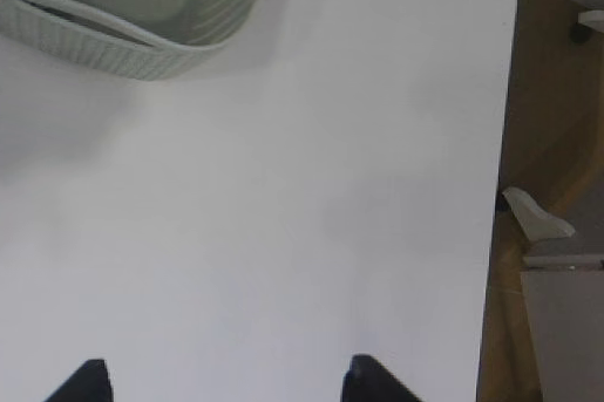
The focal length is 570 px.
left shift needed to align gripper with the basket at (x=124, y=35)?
Yes
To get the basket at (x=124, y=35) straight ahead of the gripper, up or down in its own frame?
Up
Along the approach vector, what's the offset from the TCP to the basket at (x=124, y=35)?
200 mm
